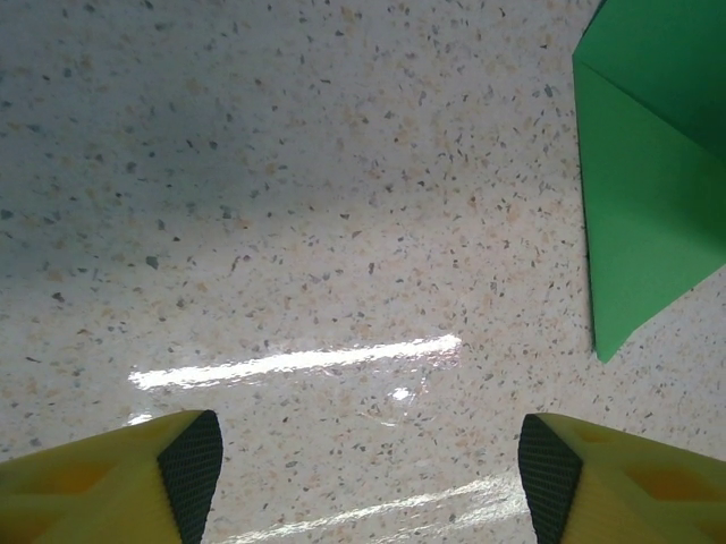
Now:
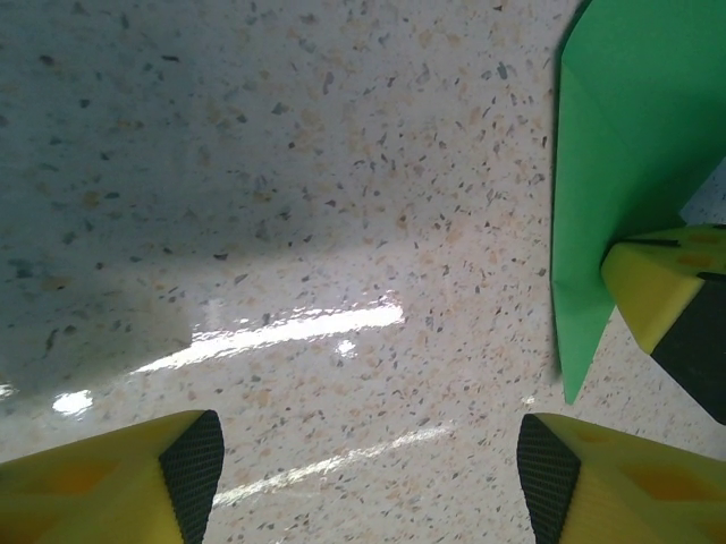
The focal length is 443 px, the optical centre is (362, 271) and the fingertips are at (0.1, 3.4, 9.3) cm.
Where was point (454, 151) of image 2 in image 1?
[512, 149]
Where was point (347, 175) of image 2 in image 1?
[433, 163]
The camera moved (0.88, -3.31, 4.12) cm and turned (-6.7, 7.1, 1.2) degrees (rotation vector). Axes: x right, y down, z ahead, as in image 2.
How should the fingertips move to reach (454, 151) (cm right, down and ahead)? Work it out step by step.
In image 1: (512, 149)
Lens distortion: small
Without the rotation = (512, 149) rotated by (6.7, -7.1, -1.2) degrees = (455, 94)
Shift in y = 94 - 151 = -57 px
Pixels from centre = 94 - 271 = -177 px
Depth = (focal length * move down - pixels from centre * move ahead) / shift = (443 * (-3.31) - (-177) * 4.12) / (-57) = (-1466.33 - (-729.24)) / (-57) = -737.09 / (-57) = 12.9 cm
Right of the camera = (x - centre x) * depth / focal length = (454 - 362) * 12.9 / 443 = 2.7 cm
Down from the camera = (y - centre y) * depth / focal length = (151 - 271) * 12.9 / 443 = -3.5 cm
Offset = (right, down, depth) - fingertips = (2.7, -3.5, 12.9) - (0.1, 3.4, 9.3) = (2.6, -6.9, 3.6) cm
Is that point where the fingertips would close? no
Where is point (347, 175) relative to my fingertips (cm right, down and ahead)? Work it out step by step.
In image 1: (433, 163)
Lens distortion: small
Without the rotation = (433, 163) rotated by (6.7, -7.1, -1.2) degrees = (376, 107)
Shift in y = 107 - 175 = -68 px
Pixels from centre = 107 - 271 = -164 px
Depth = (focal length * move down - pixels from centre * move ahead) / shift = (443 * (-3.31) - (-164) * 4.12) / (-68) = (-1466.33 - (-675.68)) / (-68) = -790.65 / (-68) = 11.6 cm
Right of the camera = (x - centre x) * depth / focal length = (347 - 362) * 11.6 / 443 = -0.4 cm
Down from the camera = (y - centre y) * depth / focal length = (175 - 271) * 11.6 / 443 = -2.5 cm
Offset = (right, down, depth) - fingertips = (-0.4, -2.5, 11.6) - (0.1, 3.4, 9.3) = (-0.5, -5.9, 2.3) cm
Is that point where the fingertips would close? no
